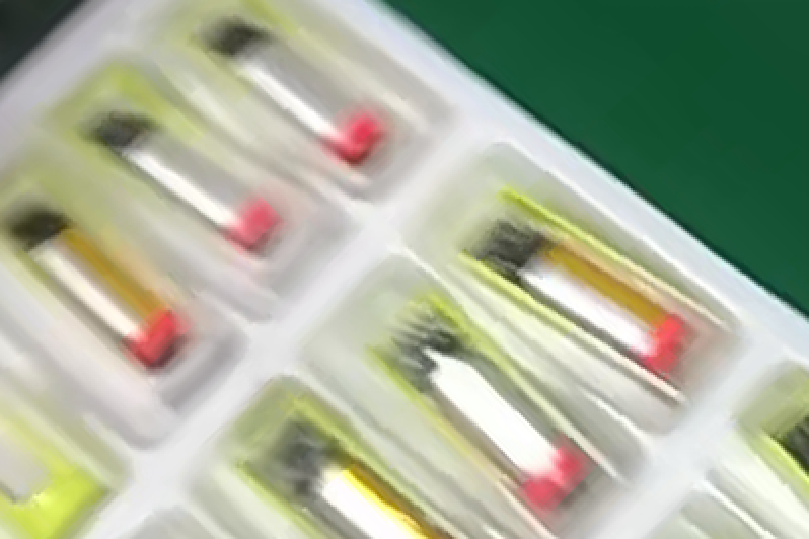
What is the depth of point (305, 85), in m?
0.46
